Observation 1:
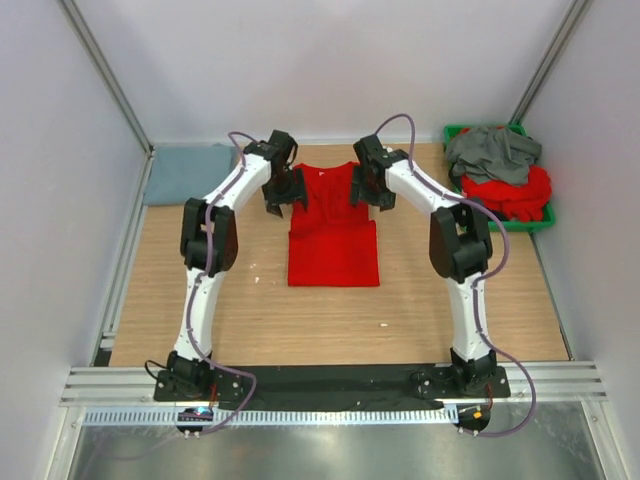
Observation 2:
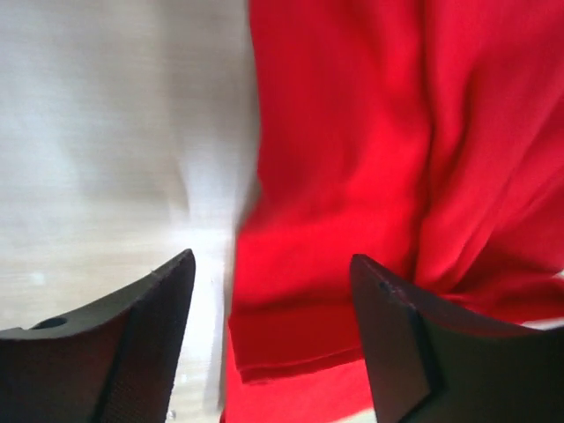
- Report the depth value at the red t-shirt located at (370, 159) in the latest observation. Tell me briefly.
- It's roughly 0.16 m from the lens.
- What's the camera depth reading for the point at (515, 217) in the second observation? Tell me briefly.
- Roughly 0.21 m.
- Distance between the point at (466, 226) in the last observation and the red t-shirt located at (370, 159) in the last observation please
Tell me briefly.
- They're about 0.07 m apart.
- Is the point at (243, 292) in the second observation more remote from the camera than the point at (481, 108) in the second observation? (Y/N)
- Y
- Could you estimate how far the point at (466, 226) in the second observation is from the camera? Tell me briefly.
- About 0.18 m from the camera.
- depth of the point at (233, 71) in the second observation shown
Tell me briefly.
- Approximately 0.13 m.
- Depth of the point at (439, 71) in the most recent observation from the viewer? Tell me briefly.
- Approximately 0.14 m.
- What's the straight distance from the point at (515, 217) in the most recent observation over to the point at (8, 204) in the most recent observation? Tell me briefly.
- The distance is about 0.26 m.
